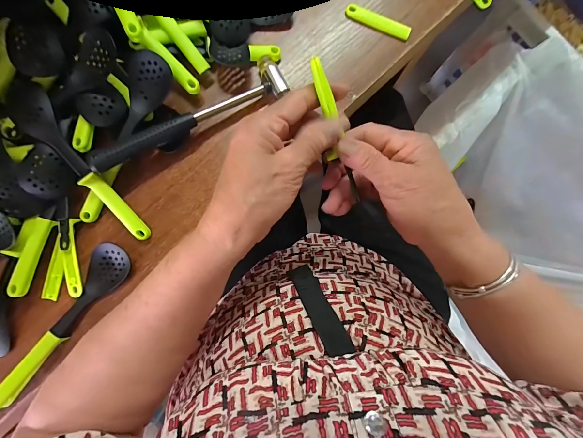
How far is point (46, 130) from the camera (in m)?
0.249
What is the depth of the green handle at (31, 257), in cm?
26.6
